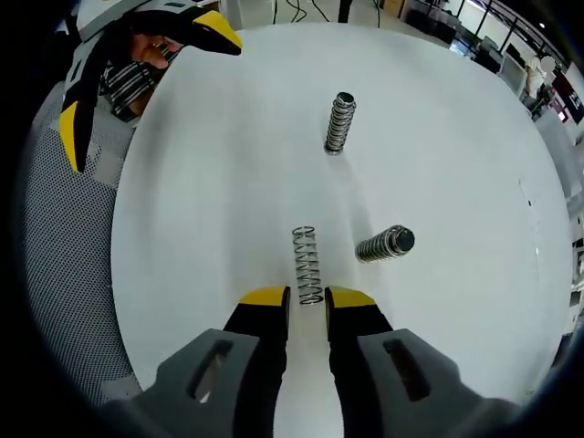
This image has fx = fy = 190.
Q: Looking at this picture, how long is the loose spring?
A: 0.054 meters
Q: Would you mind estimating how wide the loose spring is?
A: 0.015 meters
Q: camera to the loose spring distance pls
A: 0.126 meters
